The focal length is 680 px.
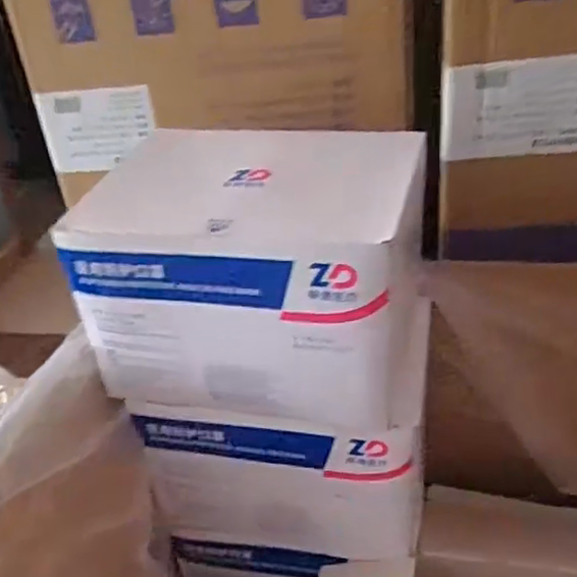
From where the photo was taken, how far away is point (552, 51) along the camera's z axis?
631 millimetres

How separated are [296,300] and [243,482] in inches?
11.58

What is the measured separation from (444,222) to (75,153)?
1.357 ft

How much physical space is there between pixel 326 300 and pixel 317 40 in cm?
30.1

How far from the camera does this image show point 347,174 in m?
0.532

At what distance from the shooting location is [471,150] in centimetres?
67.9

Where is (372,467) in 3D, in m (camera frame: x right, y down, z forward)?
(0.072, 0.154, 0.580)

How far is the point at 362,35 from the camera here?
65.3cm

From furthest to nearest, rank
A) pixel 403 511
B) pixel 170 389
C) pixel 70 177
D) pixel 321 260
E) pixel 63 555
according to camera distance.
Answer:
1. pixel 70 177
2. pixel 403 511
3. pixel 170 389
4. pixel 63 555
5. pixel 321 260

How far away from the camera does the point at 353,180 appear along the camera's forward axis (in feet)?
1.714

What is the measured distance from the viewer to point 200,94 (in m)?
0.703

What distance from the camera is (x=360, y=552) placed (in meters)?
0.671

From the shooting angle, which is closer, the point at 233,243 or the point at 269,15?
the point at 233,243

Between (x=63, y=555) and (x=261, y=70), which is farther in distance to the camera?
(x=261, y=70)

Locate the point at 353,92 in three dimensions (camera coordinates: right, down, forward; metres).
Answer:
(0.063, -0.191, 0.675)

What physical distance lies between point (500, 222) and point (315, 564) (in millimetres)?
403

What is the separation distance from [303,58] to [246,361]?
0.312 m

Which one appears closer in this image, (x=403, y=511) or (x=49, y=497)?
(x=49, y=497)

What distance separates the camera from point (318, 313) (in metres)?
0.485

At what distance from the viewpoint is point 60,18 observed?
2.249 ft

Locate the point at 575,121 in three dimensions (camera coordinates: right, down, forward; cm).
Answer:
(26.8, -15.5, 65.4)

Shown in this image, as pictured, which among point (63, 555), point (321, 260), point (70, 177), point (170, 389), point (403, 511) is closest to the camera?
point (321, 260)

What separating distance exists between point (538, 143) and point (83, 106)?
1.540 feet
